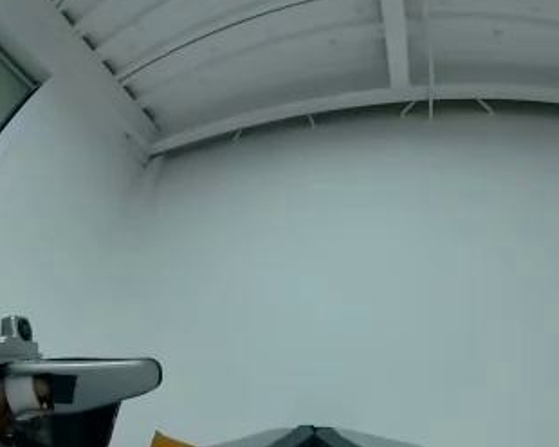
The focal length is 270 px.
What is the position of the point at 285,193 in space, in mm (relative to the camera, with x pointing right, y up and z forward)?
(32, 160, 1500)

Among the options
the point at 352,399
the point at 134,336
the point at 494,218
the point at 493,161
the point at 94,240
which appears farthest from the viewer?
the point at 94,240

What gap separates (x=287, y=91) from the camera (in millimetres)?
1772

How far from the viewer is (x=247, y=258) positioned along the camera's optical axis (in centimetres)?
134.5

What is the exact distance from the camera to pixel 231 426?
895 mm

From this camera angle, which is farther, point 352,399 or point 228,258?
point 228,258

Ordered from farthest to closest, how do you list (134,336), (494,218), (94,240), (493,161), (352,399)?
(94,240), (134,336), (493,161), (494,218), (352,399)

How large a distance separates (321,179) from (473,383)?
1173 mm

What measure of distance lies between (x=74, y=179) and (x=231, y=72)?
3.868 ft

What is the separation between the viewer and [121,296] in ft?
5.245

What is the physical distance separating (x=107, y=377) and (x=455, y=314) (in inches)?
41.16

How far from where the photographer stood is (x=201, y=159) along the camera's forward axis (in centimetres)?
204.8

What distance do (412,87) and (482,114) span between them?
0.448 m

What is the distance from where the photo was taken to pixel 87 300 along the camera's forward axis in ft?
5.288

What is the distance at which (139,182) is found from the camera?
2.088m

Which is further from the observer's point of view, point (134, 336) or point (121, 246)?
point (121, 246)

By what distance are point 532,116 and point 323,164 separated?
128.1cm

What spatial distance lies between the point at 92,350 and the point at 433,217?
2047mm

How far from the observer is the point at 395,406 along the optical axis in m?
0.725

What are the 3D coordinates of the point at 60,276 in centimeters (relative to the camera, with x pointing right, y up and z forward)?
(-132.4, -23.8, 143.0)

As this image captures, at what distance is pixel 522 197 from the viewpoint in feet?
3.246

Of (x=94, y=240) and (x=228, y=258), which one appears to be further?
(x=94, y=240)

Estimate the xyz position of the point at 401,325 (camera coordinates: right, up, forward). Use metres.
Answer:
(0.449, -0.361, 0.889)
